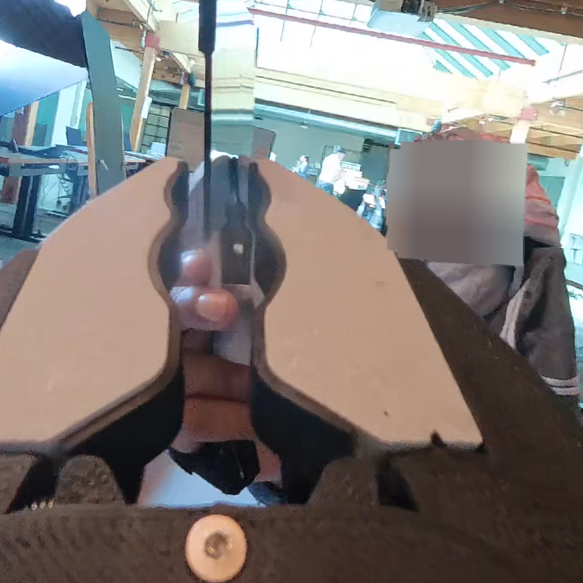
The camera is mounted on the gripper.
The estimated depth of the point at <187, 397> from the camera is 224 millimeters.
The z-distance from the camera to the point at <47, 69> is 537 millimeters.
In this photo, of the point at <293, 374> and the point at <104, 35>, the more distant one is the point at <104, 35>.
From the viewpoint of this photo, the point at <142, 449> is 75 millimeters away.
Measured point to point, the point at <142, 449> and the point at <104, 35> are 1376 millimeters apart.
